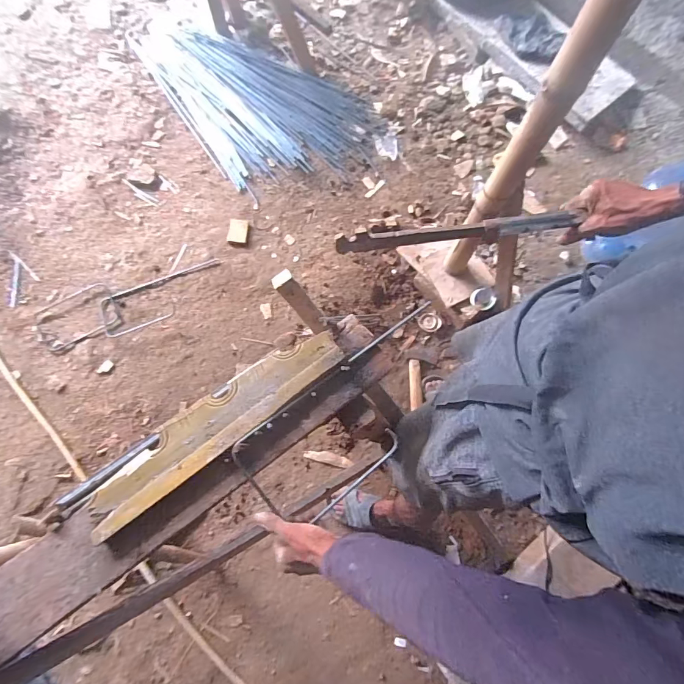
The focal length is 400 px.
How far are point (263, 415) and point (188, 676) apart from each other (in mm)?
1222

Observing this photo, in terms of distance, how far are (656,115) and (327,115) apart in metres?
1.527

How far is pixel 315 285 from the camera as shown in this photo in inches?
60.12

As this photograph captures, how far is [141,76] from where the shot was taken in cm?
186.5

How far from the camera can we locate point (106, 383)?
1417 millimetres

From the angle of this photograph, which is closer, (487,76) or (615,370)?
(615,370)

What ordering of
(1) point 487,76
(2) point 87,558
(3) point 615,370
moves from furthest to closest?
1. (1) point 487,76
2. (2) point 87,558
3. (3) point 615,370

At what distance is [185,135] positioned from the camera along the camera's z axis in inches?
68.26

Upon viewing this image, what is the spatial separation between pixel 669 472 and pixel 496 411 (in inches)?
9.12

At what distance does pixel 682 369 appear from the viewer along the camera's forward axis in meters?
0.227

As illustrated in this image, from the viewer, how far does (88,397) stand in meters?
1.406

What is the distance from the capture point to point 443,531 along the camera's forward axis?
1395 millimetres

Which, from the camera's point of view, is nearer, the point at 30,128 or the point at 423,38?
the point at 30,128

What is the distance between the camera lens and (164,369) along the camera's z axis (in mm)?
1412

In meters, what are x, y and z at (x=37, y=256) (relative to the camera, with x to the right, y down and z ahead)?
(-1.167, -0.327, 1.514)

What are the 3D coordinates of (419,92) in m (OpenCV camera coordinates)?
(0.362, -1.169, 1.852)

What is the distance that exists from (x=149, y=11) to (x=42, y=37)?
542 mm

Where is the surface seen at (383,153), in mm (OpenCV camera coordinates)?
(182, -822, 1723)

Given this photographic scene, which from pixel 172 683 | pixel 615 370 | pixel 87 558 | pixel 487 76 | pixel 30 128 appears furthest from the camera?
pixel 487 76

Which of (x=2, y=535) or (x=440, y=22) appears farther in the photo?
(x=440, y=22)

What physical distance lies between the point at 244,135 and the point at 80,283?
0.908 meters

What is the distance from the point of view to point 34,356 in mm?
1428

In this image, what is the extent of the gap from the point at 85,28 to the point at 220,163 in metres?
1.190
